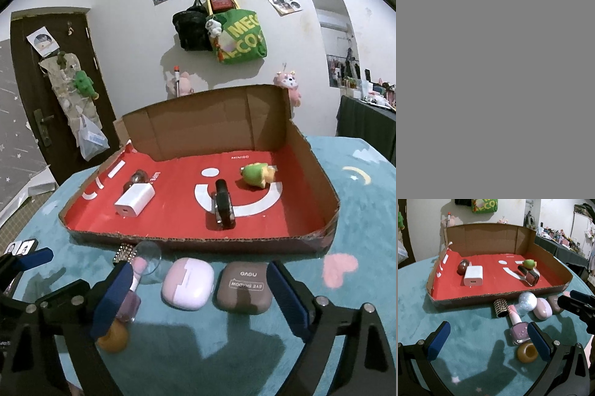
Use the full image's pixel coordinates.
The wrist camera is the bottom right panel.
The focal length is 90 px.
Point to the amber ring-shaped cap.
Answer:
(526, 352)

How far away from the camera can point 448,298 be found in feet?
0.577

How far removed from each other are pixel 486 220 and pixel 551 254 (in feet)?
3.859

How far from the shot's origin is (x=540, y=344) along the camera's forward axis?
74mm

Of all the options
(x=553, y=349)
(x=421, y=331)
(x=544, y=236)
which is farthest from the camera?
(x=544, y=236)

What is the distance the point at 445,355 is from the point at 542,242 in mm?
1362

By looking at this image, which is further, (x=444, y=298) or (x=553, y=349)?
(x=444, y=298)

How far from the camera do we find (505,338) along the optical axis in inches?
5.86

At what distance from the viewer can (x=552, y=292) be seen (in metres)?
0.231

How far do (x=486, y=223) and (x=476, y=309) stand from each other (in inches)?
12.11

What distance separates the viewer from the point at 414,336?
0.386ft

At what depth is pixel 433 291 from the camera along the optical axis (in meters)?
0.147

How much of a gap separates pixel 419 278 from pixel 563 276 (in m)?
0.478

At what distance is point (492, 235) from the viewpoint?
0.306m

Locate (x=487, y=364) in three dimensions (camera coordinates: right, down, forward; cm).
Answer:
(-1.1, 10.3, 11.6)

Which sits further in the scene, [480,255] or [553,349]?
[480,255]

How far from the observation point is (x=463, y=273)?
24.7cm

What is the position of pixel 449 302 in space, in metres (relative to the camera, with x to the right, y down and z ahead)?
(-0.084, 0.010, 0.153)

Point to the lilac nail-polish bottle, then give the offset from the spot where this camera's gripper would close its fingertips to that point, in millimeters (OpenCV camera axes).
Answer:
(518, 330), offset (49, 22, 13)
